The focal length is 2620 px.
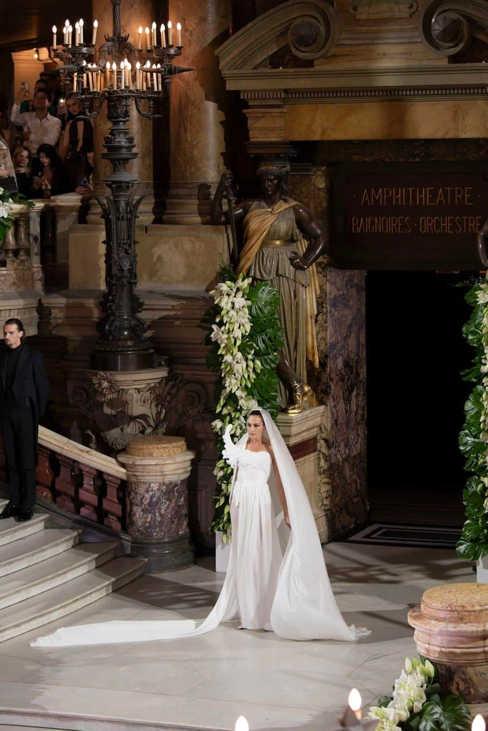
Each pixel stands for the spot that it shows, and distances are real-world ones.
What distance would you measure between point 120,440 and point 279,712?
713cm

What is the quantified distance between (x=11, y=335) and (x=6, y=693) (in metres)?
4.63

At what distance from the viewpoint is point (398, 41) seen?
2096 cm

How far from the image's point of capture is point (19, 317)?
73.4ft

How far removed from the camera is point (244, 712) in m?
15.3

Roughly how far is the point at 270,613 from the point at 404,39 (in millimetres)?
5318

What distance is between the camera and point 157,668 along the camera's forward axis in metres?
16.8

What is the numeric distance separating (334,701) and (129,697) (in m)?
1.23

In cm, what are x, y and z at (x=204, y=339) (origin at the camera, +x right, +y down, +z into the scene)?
(-32, -21, 2094)

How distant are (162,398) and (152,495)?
1.53 metres

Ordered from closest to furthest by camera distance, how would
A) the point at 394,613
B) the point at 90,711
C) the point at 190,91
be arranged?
the point at 90,711 < the point at 394,613 < the point at 190,91

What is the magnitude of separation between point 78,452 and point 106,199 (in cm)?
208

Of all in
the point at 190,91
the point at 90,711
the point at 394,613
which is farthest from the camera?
the point at 190,91

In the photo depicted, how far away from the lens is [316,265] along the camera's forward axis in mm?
22364

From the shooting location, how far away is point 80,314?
22.7m

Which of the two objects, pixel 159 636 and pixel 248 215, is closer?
pixel 159 636

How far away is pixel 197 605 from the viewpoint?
19461 millimetres

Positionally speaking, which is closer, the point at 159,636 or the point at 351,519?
the point at 159,636

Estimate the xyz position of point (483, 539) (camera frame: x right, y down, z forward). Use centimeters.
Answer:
(173, 126, 1888)

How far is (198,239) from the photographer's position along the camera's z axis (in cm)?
2246

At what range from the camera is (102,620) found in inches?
733

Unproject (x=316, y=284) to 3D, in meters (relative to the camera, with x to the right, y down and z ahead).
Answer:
(0.62, -0.69, 22.28)
